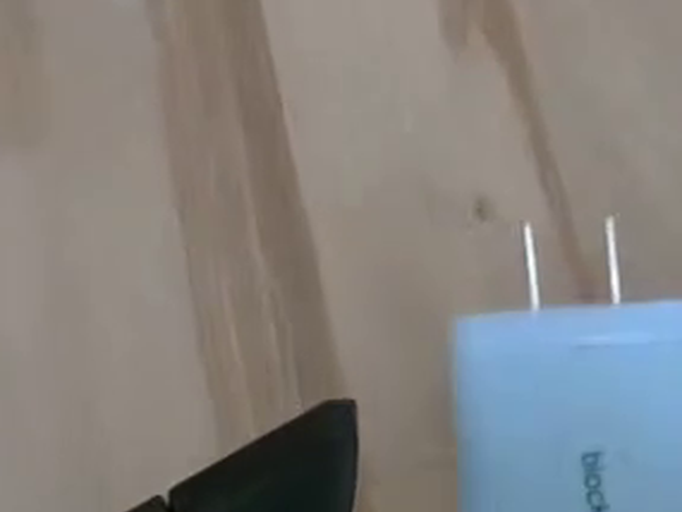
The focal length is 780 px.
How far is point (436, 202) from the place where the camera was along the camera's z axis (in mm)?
143

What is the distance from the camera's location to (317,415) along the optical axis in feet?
0.328

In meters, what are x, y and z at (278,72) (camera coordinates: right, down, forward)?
(-0.011, -0.035, 0.157)

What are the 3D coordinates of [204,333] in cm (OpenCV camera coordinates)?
(-2.4, 1.5, 15.0)

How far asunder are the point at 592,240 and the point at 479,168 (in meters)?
0.025

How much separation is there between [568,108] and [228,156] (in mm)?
65

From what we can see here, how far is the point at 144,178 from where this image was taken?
16.1cm

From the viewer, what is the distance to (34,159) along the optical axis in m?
0.168

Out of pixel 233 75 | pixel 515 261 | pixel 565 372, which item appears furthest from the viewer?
pixel 233 75

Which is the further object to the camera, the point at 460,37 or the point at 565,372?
the point at 460,37

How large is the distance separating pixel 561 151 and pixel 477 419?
0.058 meters

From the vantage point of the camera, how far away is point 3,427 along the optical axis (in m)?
0.158

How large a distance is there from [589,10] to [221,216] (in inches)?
3.14

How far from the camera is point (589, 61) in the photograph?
0.458 feet

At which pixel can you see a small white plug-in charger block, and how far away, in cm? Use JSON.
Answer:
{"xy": [585, 460], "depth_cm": 9.9}

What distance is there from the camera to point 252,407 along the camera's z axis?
0.475ft

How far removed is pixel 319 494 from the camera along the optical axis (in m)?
0.089
